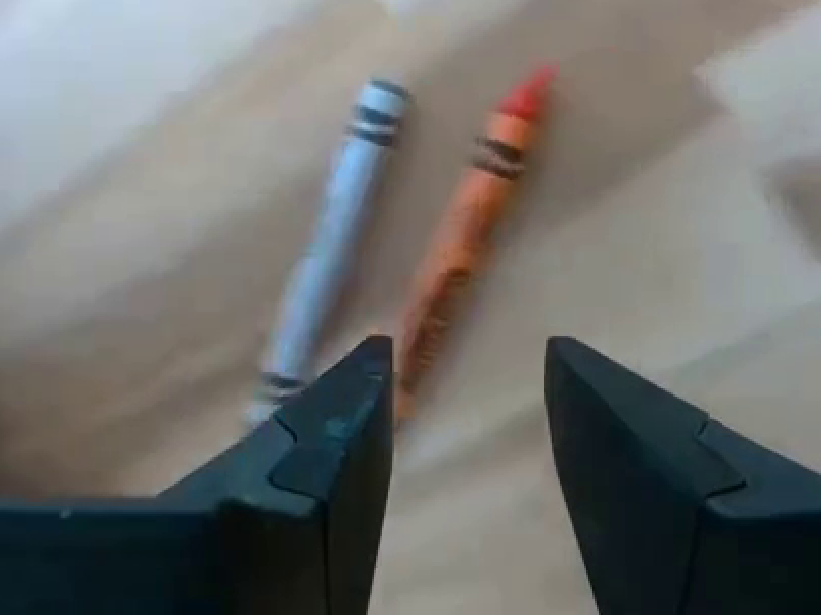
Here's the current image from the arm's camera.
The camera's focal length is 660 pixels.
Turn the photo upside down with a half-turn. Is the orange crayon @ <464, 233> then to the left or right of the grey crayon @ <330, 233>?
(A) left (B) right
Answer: A
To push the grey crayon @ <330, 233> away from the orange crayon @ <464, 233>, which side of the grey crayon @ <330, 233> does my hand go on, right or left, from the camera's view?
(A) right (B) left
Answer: A
